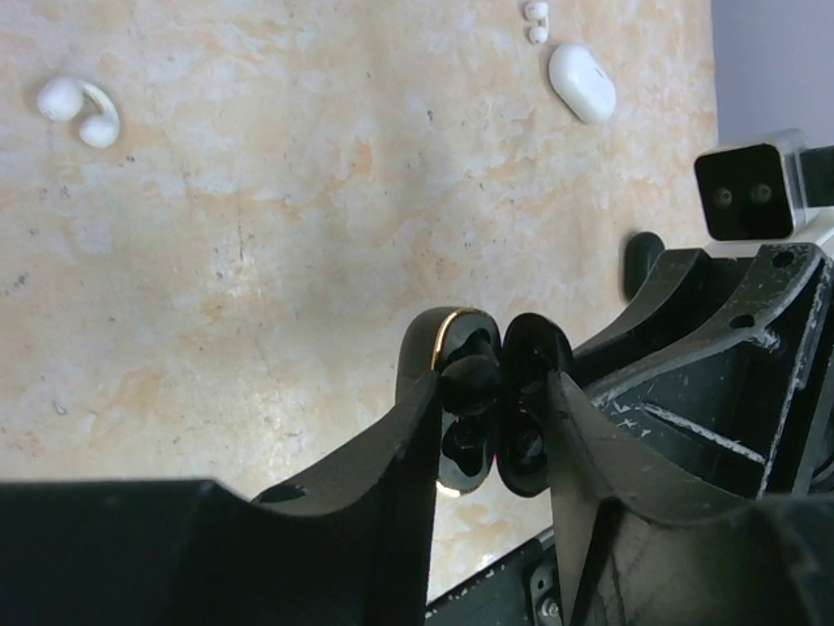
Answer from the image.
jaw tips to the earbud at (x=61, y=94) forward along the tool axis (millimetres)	119
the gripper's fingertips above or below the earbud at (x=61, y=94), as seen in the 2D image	below
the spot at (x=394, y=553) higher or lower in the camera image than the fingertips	lower
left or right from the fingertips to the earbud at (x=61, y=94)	left
